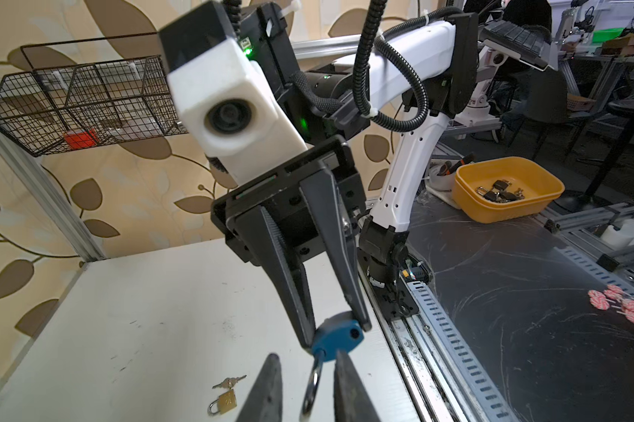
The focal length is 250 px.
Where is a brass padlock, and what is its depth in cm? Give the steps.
Position in the image: (226, 401)
Edges: (208, 412), (235, 396)
Size in pixels = √((235 - 208)² + (412 - 396)²) = 31 px
Real size ≈ 4.8 cm
Distance from the camera = focal length · real size / size in pixels = 250 · 4.8 / 31 = 38.7 cm
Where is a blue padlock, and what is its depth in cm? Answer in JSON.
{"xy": [338, 334], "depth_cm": 11.3}
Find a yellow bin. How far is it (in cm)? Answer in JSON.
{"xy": [518, 170], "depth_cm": 73.1}
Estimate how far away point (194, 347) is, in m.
0.482
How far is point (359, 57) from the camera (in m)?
0.194
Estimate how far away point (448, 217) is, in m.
0.706
